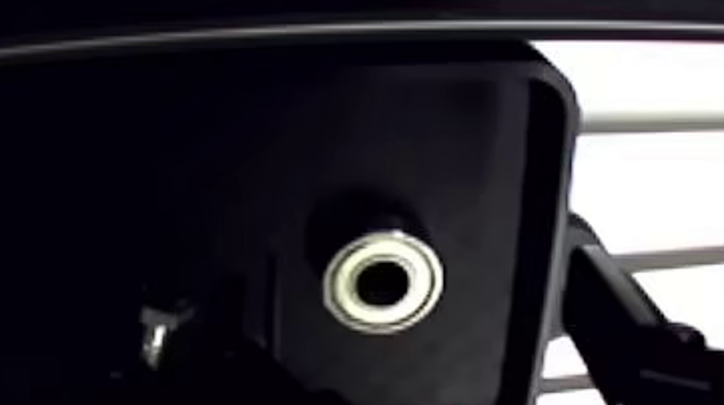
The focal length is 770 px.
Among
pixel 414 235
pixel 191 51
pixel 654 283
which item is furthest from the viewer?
pixel 654 283

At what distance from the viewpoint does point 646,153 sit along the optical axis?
0.226 metres

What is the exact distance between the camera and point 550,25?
206 millimetres

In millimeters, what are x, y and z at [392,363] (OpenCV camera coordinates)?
(10, 51, 241)

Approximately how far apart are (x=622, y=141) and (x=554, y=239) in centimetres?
3.8

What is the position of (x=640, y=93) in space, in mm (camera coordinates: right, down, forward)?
(83, -32, 217)

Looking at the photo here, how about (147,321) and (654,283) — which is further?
(654,283)

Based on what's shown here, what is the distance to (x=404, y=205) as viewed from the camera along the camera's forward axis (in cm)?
21.5

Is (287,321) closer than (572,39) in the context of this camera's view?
No

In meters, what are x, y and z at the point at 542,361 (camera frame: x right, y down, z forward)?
(0.060, 0.052, 0.245)

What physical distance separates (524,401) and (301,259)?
9.5cm

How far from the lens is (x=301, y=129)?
201 millimetres

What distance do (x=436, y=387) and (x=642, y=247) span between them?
0.082 metres

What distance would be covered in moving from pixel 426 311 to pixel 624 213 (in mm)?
71

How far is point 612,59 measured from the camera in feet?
0.691

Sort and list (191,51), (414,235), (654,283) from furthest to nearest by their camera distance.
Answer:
(654,283) > (414,235) > (191,51)

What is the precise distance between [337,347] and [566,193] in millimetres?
84

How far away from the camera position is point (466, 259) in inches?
8.89

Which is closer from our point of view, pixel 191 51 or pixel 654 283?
pixel 191 51

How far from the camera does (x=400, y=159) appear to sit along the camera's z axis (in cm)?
20.8

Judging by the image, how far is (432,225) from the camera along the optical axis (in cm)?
21.9

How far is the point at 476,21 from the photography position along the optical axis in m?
0.204

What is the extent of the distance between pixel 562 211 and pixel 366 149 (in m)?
0.058
